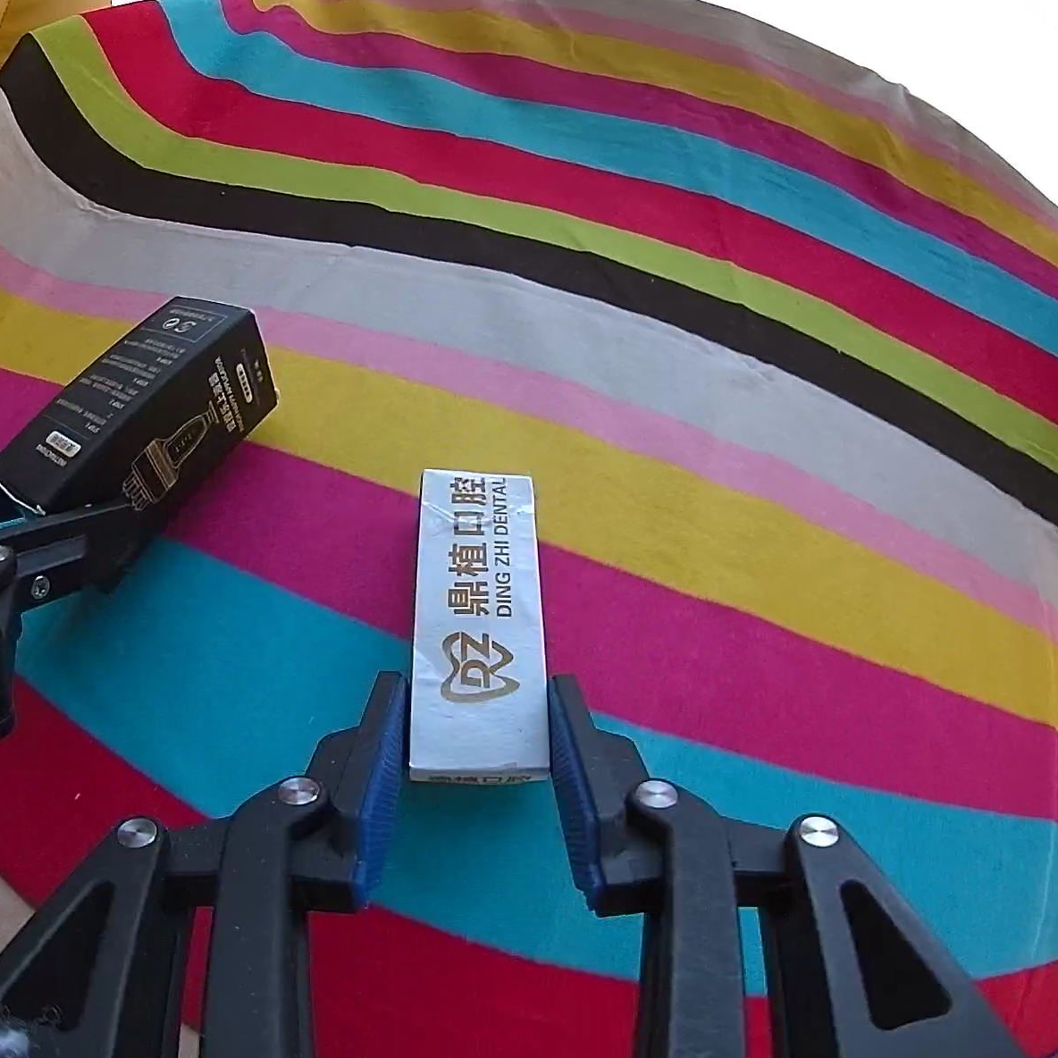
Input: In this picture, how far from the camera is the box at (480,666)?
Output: 109 mm
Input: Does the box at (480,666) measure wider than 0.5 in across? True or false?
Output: True
